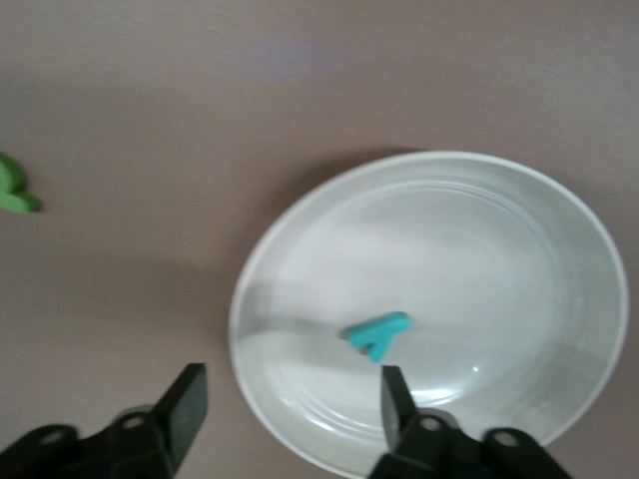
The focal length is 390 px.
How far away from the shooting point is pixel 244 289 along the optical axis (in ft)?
0.614

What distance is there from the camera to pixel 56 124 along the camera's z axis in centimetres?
18.4

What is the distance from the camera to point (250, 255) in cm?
20.7

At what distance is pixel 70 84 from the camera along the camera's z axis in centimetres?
17.8

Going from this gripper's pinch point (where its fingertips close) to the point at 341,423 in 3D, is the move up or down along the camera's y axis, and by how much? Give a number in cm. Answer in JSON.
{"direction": "down", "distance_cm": 5.2}

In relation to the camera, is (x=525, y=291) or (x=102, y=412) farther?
(x=102, y=412)

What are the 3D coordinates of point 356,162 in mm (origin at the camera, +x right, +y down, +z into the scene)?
(17, -39, 189)

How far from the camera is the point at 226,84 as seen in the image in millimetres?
178

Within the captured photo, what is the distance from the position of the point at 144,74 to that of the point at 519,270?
21.0 centimetres

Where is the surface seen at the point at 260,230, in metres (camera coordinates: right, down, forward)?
(-0.032, -0.006, 0.202)

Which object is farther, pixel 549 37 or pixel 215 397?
pixel 215 397

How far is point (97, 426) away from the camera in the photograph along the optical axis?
24.9 cm

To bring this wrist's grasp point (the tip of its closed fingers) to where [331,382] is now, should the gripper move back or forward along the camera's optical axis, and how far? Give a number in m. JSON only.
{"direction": "forward", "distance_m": 0.064}

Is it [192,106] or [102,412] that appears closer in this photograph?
[192,106]

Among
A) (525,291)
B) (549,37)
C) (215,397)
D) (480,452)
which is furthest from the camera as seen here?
(215,397)

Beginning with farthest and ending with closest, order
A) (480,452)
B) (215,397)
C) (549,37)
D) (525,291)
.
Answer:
(215,397) → (525,291) → (549,37) → (480,452)

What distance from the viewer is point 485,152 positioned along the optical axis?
18.8 centimetres

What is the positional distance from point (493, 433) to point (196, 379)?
0.330ft

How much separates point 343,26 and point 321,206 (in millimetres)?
80

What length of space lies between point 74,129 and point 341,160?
0.427 feet

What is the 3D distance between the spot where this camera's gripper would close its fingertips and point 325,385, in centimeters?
7.0

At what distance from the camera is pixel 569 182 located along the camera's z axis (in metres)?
0.193

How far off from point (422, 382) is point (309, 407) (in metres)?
0.069

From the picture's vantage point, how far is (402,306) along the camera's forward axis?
0.212 meters

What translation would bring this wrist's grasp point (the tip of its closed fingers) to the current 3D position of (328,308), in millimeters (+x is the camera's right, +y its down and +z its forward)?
(15, -23, 47)

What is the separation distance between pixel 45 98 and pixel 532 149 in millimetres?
234

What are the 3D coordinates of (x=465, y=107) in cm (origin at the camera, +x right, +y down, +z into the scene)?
(6.8, -6.3, 18.1)
